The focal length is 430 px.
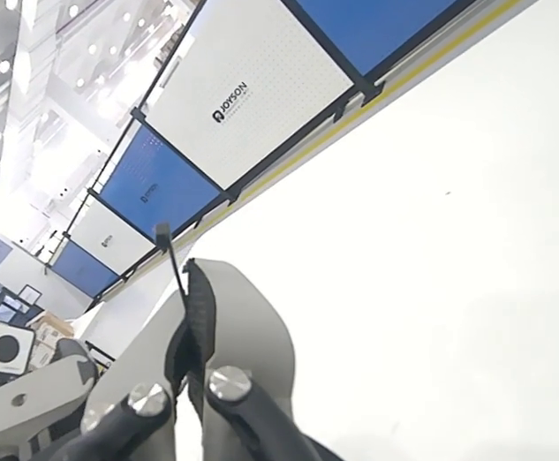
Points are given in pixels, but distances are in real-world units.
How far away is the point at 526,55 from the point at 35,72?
791.1cm

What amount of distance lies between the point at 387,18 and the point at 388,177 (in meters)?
2.203

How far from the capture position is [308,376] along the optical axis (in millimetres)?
279

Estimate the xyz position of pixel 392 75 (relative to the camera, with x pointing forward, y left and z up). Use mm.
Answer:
(2506, -578, 809)

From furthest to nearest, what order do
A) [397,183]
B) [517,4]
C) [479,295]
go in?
[517,4]
[397,183]
[479,295]

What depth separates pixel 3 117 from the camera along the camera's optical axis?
21.044 ft

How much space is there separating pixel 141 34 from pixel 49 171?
2.956 metres

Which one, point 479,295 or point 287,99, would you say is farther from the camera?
point 287,99

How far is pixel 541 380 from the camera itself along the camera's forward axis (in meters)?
0.179

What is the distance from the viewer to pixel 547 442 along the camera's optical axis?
6.29 inches

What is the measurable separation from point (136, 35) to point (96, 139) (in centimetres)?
197.1

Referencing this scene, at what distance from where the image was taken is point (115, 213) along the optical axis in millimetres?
3841

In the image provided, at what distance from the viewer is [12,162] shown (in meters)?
6.216

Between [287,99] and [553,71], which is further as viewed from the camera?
[287,99]

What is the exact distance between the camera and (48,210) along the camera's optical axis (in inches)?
244.67

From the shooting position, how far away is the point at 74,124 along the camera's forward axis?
6.696 meters

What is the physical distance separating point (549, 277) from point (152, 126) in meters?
3.163

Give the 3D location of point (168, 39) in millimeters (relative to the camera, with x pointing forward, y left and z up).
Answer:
(7494, 2039, 3375)

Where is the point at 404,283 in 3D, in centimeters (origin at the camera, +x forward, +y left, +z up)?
(28.3, -8.1, -3.8)

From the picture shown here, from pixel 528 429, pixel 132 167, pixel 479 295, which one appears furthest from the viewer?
pixel 132 167

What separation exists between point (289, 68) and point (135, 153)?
1.425 meters

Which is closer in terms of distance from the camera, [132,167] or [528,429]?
[528,429]

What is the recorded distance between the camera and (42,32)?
6547 mm
